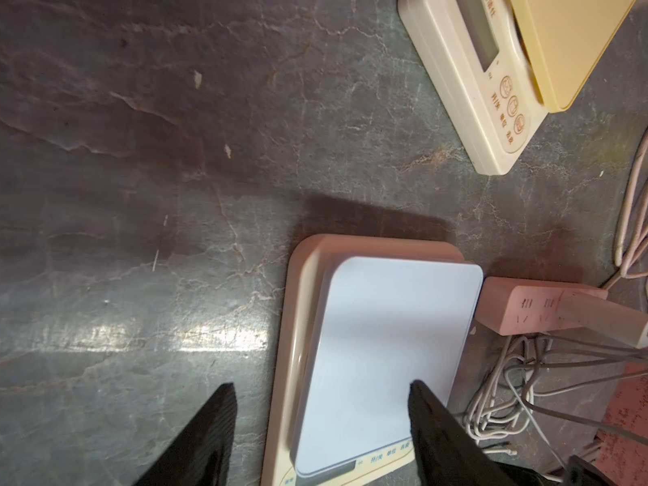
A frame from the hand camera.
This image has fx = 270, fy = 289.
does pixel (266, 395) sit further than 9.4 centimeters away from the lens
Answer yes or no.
Yes.

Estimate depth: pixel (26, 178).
10 centimeters.

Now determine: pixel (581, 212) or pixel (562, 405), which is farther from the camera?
Pixel (562, 405).

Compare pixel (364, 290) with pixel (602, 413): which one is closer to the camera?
Pixel (364, 290).

